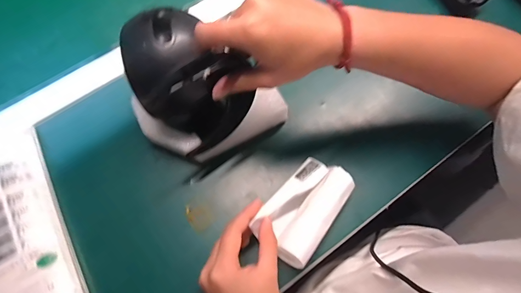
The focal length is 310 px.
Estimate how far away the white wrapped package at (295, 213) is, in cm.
33.0
